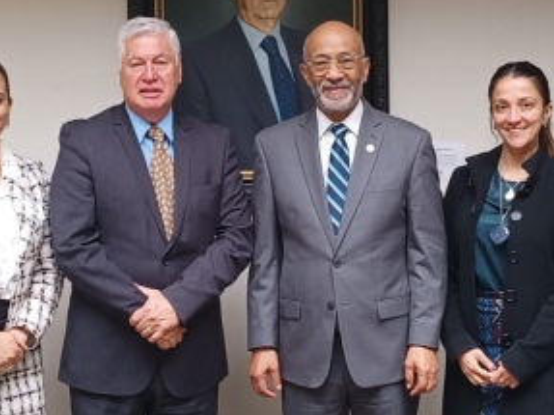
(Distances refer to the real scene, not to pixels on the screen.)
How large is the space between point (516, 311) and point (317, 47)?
84cm

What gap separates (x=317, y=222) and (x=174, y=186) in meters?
0.40

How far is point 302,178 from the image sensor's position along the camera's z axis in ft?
9.18

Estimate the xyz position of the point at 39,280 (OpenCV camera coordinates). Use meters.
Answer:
(-0.62, 0.19, 2.88)

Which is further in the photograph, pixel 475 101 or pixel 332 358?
pixel 475 101

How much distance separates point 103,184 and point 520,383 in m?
1.17

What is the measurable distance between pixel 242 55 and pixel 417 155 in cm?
116

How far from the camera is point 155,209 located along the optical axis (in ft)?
9.32

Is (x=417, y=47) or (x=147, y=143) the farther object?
(x=417, y=47)

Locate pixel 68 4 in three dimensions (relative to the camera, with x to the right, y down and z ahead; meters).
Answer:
(-0.72, -0.70, 3.77)

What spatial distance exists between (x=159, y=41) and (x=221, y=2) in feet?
3.09

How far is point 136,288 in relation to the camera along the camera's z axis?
2763mm

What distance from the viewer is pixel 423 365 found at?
2.74 meters

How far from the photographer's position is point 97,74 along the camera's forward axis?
379cm

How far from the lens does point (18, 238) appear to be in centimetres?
280

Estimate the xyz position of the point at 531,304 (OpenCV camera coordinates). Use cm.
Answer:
(64, 24, 271)

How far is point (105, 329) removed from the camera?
2.84 metres

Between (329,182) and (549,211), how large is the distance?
561 millimetres

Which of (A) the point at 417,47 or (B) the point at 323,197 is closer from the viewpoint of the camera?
(B) the point at 323,197

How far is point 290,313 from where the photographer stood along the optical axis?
280 centimetres

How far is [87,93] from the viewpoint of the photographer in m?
3.79
